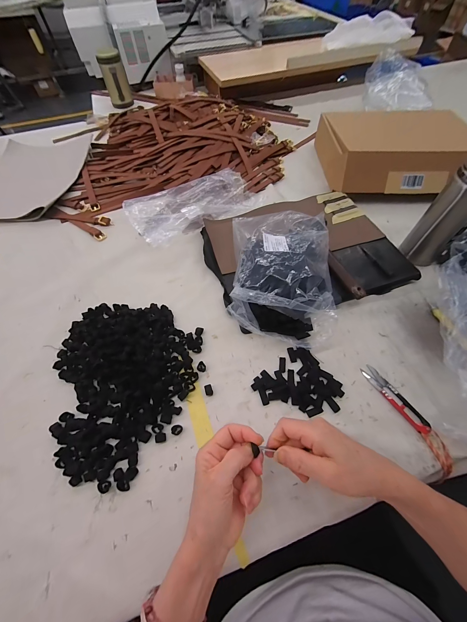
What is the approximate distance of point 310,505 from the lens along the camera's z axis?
0.948ft

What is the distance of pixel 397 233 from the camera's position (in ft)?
1.759

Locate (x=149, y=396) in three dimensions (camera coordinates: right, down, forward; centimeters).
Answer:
(-12.0, 12.1, 34.3)

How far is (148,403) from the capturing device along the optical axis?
34.0cm

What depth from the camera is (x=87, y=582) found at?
259 mm

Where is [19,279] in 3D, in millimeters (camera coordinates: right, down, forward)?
(-430, -64, 483)

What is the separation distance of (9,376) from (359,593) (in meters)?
0.569

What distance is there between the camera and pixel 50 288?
1.544ft

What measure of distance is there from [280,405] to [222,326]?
0.155 meters

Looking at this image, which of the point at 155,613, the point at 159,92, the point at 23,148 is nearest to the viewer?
the point at 155,613

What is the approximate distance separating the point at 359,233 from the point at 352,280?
0.148 metres

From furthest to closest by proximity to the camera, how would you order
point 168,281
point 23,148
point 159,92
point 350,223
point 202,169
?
point 159,92
point 23,148
point 202,169
point 350,223
point 168,281

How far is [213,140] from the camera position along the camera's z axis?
0.675 metres

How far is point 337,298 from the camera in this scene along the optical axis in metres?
0.424

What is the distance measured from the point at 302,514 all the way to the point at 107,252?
21.83 inches

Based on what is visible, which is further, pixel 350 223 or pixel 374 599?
pixel 350 223

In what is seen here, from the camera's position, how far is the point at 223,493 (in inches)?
8.61

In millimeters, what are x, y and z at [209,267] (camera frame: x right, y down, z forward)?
(-48, -86, 480)

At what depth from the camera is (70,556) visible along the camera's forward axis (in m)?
0.269

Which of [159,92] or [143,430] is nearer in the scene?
[143,430]

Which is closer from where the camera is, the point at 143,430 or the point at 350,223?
the point at 143,430

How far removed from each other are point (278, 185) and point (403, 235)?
321 millimetres

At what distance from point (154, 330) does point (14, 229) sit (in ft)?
1.541
